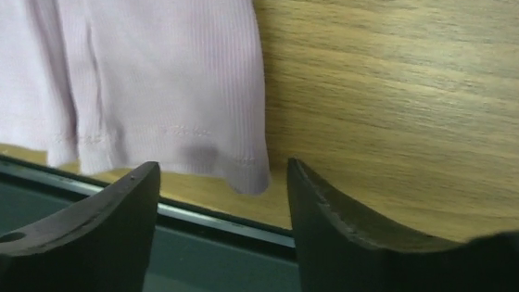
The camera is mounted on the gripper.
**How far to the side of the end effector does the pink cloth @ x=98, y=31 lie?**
Around 54 millimeters to the left.

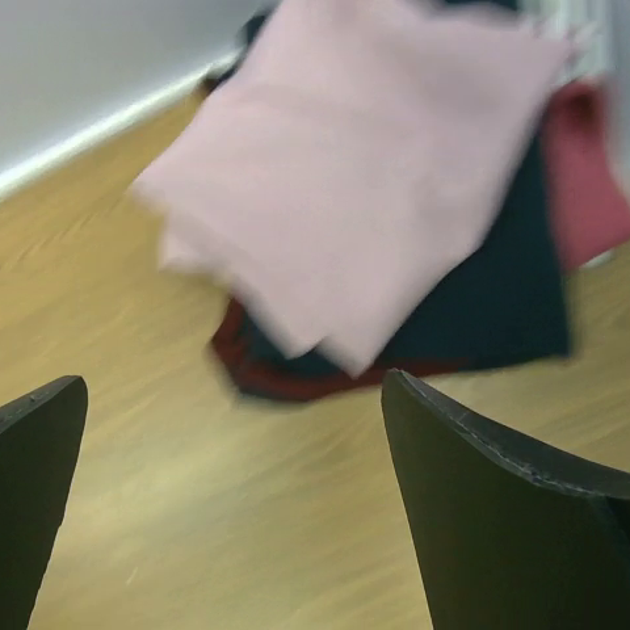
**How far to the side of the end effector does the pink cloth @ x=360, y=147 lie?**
Around 71 millimeters to the right.

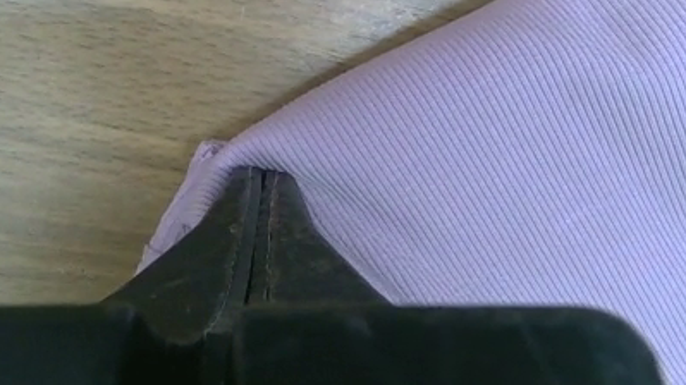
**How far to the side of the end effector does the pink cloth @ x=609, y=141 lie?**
Around 79 millimeters to the right.

